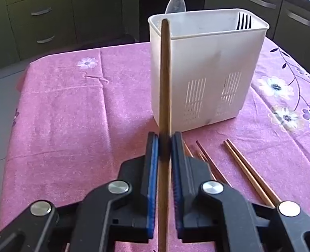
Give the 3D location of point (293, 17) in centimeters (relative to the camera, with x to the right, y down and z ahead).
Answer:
(48.5, -35.7, 69.5)

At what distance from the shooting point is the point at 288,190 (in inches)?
11.09

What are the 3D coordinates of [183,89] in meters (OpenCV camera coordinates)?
(0.033, -0.043, 0.286)

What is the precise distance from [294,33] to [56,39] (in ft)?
5.126

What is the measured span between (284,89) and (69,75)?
1.359ft

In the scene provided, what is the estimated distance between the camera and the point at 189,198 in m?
0.078

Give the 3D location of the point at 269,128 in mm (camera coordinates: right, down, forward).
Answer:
(178, 10, 356)

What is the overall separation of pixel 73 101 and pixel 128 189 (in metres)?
0.343

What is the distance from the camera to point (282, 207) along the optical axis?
65mm

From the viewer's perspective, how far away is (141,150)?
33.1 centimetres

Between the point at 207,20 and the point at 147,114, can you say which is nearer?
the point at 207,20

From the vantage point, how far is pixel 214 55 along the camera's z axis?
262mm

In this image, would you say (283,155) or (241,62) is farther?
(283,155)

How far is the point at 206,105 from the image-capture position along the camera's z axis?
32.4 cm

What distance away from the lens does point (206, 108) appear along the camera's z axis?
1.076 feet

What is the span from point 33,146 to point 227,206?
12.75 inches

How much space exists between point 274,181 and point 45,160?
303 mm

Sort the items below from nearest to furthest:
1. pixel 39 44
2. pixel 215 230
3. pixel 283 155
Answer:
pixel 215 230
pixel 283 155
pixel 39 44

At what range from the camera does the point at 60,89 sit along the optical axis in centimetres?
41.4

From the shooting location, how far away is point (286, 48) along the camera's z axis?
2.601 ft

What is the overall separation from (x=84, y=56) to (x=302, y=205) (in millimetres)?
473

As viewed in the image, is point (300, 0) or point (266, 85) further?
point (300, 0)

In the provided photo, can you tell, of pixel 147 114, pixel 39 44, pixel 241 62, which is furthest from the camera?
pixel 39 44
